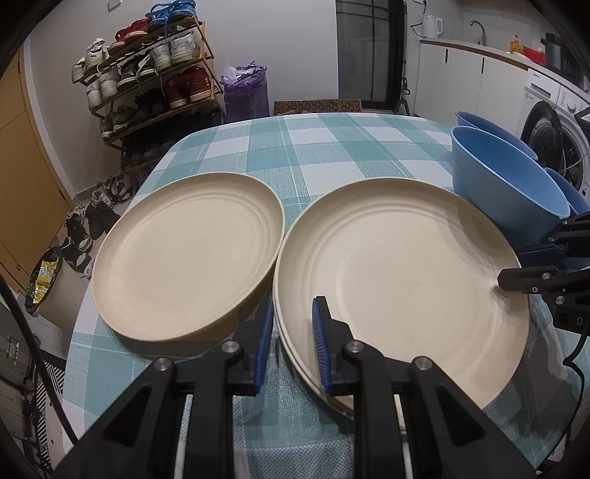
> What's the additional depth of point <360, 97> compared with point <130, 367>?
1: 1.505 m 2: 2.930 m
1
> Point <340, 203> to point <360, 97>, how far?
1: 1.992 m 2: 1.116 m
1
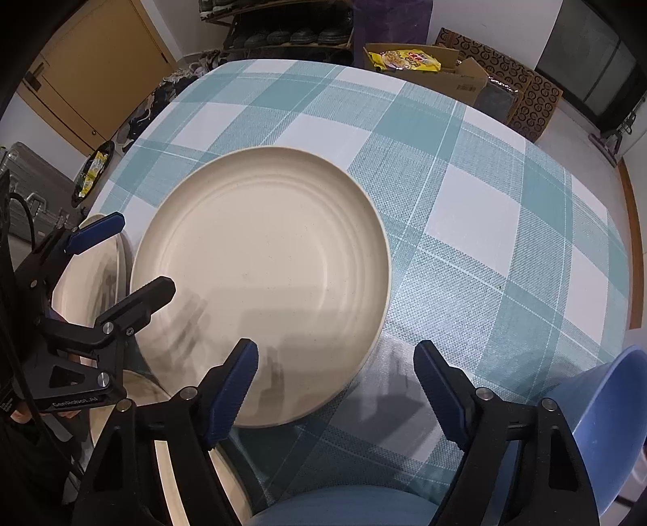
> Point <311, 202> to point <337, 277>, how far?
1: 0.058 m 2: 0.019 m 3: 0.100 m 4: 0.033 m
1
